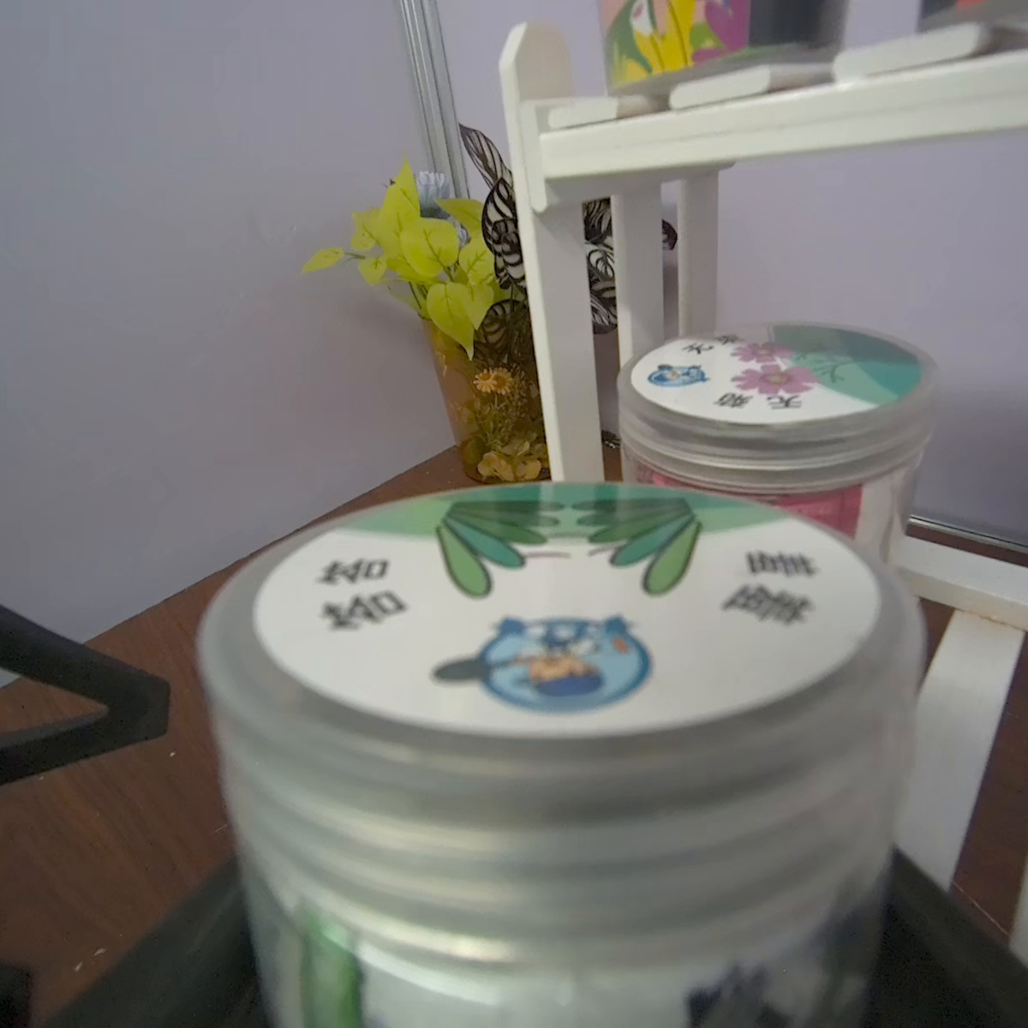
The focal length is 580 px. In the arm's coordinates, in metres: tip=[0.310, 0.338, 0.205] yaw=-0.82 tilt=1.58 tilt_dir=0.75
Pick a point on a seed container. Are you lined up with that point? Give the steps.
Seed container: pixel (565, 612)
Spot straight below the gripper: (575, 851)
Gap right in the picture ≈ 0.006 m
Gap up in the picture ≈ -0.008 m (measured parallel to the ground, though from here the point appears above the landing spot)
Picture right, in the arm's axes = (cos(yaw), sin(yaw)) = (cos(-0.82), sin(-0.82)) = (0.682, -0.731)
Picture up, in the arm's axes = (-sin(yaw), cos(yaw)) = (0.731, 0.682)
Move = gap right · picture right + gap up · picture up = 0.006 · (0.682, -0.731) + (-0.008) · (0.731, 0.682) = (-0.002, -0.010) m
Goal = tip + move = (0.310, 0.338) + (-0.002, -0.010) = (0.308, 0.328) m
Length of the move = √((-0.002)² + (-0.010)²) = 0.010 m
Lined up (within 0.02 m)? 0.010 < 0.02, so yes
